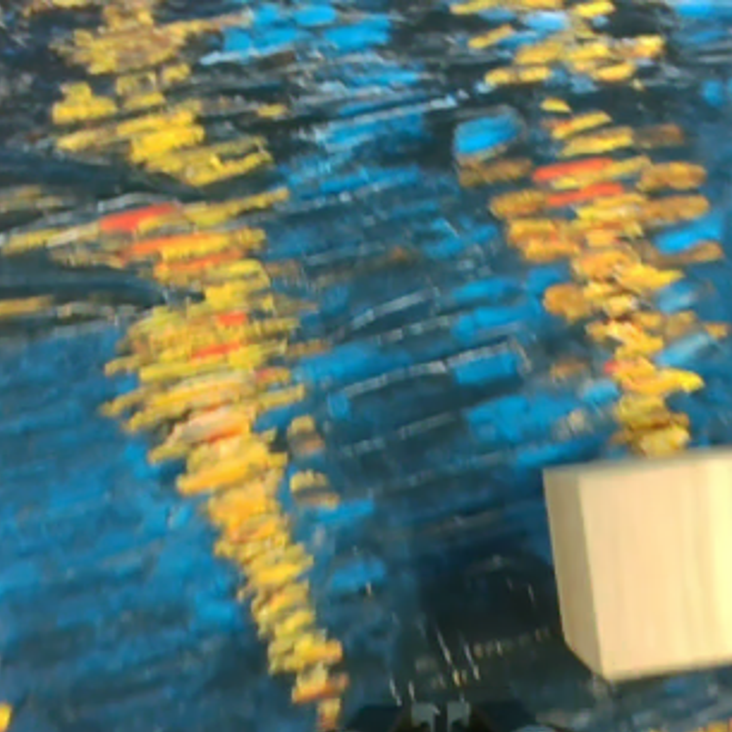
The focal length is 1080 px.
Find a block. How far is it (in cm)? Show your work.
Pixel: (671, 558)
Opposite edges: (658, 459), (685, 668)
Size in the image = sqrt((685 - 658)**2 + (668 - 459)**2) = 211 px
Real size ~ 6.2 cm
Distance from the camera = focal length * real size / size in the image = 1080 * 6.2 / 211 = 31.7 cm
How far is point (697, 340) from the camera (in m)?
0.375
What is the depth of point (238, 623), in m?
0.364
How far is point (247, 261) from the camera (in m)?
0.361
